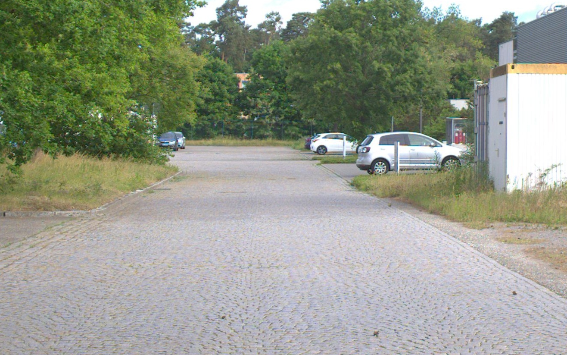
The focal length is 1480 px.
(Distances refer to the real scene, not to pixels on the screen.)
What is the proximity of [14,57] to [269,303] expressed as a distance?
49.9 feet

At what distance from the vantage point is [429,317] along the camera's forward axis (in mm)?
12081

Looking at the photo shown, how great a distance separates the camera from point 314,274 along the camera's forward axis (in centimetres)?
1577

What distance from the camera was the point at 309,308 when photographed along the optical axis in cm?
1273

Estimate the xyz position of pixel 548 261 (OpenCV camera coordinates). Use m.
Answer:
(3.20, 1.01, 17.76)

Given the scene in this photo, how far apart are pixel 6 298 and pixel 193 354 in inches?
160

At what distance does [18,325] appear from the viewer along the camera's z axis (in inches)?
470

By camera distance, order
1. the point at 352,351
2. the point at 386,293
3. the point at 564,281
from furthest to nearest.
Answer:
the point at 564,281, the point at 386,293, the point at 352,351

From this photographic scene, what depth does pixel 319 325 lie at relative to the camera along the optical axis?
11620 mm

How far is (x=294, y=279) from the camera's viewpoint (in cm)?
1523

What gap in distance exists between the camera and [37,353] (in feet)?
34.2

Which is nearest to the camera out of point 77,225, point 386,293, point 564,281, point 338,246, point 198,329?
point 198,329

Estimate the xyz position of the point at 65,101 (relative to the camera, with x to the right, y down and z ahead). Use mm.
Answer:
(-4075, -1416, 27679)

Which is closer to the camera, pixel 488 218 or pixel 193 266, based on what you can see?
pixel 193 266

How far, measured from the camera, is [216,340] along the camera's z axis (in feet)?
36.3

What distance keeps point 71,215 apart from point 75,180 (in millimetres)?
8374

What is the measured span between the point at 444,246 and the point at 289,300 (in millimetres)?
6616

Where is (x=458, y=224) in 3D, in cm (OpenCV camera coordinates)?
(291, 77, 2448)

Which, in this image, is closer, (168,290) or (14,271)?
(168,290)

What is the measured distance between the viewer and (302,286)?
47.7 ft

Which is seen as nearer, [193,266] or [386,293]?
[386,293]

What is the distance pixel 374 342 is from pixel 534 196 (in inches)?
630

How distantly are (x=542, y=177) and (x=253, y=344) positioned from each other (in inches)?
716
